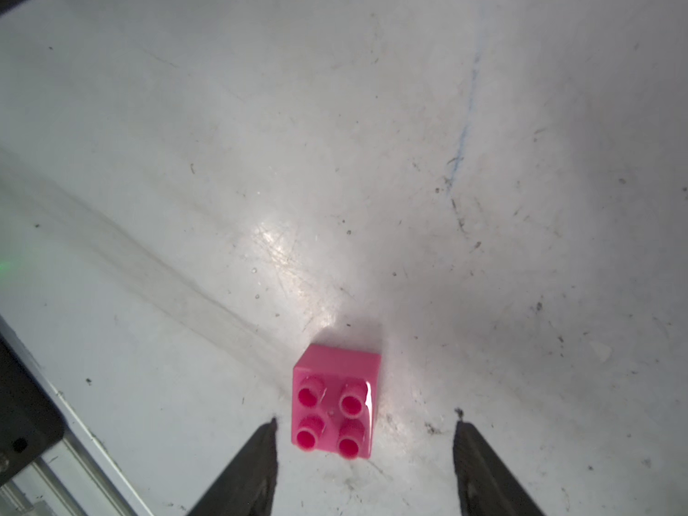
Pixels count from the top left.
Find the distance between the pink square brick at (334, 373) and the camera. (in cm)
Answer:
I'd say 11.4 cm.
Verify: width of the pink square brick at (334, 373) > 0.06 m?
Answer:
no
